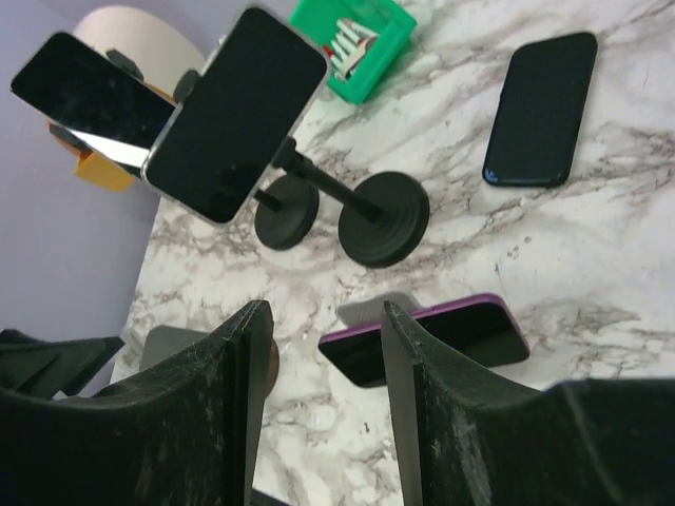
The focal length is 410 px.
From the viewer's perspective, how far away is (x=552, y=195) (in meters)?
0.356

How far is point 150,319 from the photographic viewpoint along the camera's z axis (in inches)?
28.97

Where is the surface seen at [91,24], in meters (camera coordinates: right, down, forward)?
(-0.394, -0.365, 0.644)

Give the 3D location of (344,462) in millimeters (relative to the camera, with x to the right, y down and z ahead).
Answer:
(3, 203, 405)

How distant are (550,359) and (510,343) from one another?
6.7 centimetres

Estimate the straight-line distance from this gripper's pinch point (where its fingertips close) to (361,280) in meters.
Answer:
0.312

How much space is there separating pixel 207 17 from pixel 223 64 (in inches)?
22.91

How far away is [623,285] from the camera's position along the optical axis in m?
0.303

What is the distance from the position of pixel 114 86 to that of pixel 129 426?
374 millimetres

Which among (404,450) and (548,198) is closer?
(404,450)

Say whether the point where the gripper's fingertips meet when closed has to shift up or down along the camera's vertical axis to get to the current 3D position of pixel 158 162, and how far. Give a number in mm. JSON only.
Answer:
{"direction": "up", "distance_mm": 84}

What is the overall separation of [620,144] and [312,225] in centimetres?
33.9

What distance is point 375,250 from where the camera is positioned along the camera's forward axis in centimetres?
44.1

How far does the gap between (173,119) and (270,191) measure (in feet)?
0.994

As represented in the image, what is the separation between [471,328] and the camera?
274 millimetres

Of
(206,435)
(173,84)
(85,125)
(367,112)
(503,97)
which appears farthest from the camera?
(173,84)

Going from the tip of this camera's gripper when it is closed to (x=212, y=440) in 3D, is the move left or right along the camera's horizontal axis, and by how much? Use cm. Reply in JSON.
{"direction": "left", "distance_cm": 2.0}

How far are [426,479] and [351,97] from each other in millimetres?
496

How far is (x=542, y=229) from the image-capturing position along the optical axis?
1.156 ft

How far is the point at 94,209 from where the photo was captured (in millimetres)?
816

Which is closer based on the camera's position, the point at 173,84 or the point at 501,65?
the point at 501,65

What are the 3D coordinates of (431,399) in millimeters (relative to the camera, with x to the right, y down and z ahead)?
(15, 24, 68)

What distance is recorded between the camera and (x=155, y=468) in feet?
0.197

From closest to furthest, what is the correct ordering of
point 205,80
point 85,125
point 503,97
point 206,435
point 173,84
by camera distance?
point 206,435, point 205,80, point 85,125, point 503,97, point 173,84

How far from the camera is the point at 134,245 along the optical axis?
0.871 m

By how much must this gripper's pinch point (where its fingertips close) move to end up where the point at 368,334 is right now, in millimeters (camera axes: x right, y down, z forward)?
(26, 38, 153)

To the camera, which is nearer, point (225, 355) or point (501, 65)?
point (225, 355)
